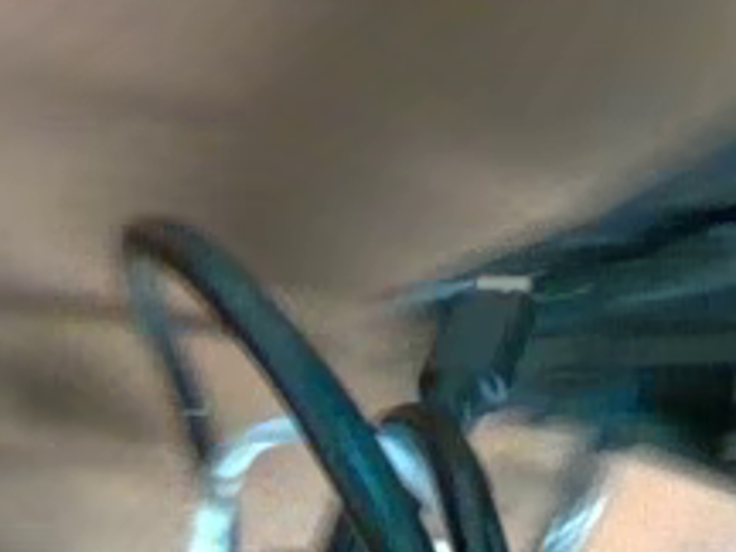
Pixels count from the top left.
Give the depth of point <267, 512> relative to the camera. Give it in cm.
approximately 25.5 cm
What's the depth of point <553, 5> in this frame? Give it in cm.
approximately 35.3 cm
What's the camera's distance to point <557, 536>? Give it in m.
approximately 0.299 m
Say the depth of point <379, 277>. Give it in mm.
approximately 289 mm
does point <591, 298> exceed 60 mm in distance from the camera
yes
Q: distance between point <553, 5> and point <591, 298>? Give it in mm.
approximately 220 mm
